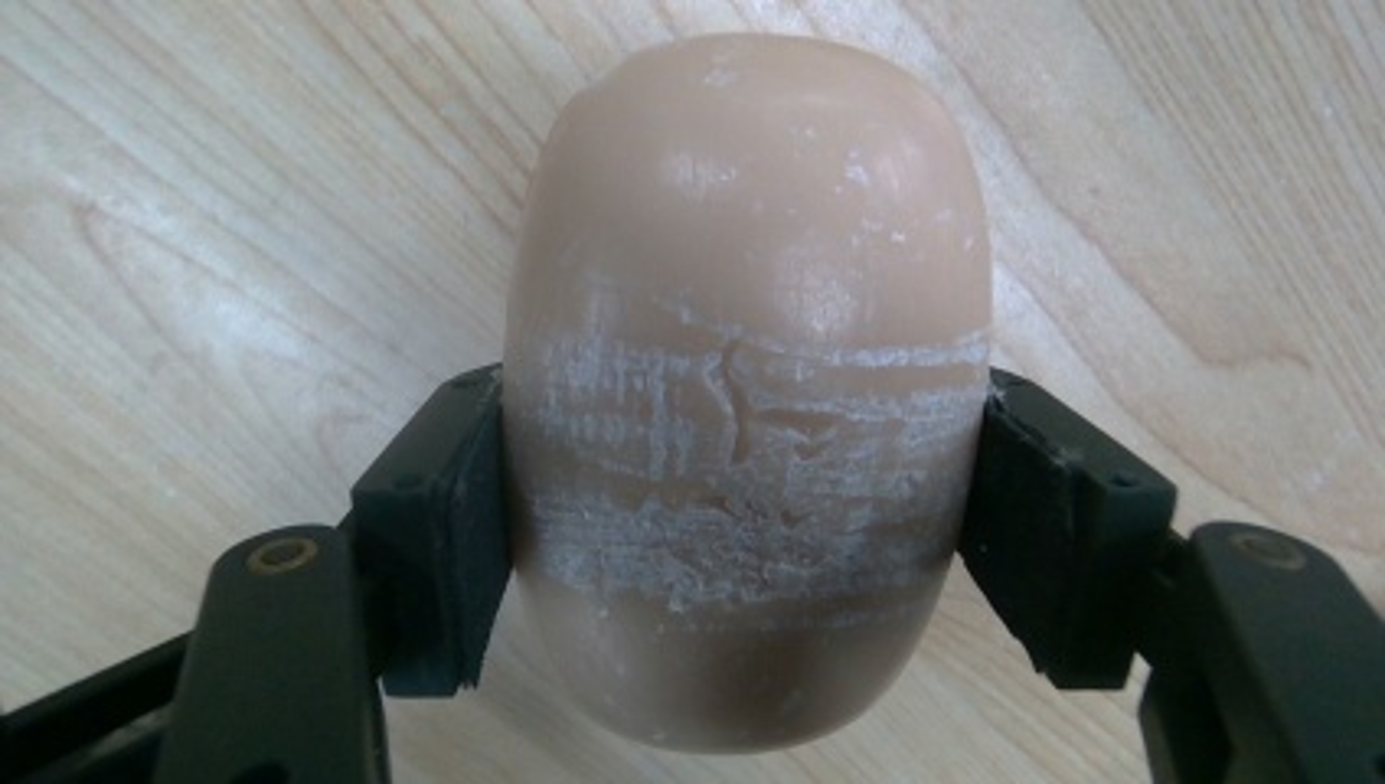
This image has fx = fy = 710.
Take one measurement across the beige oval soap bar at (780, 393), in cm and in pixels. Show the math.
Physical size ≈ 5.2 cm
Opposite edges: (504, 393), (984, 393)
Apparent size = 984 - 504 = 480 px
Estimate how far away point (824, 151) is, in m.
0.07
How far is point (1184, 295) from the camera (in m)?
0.12
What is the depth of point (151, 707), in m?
0.06
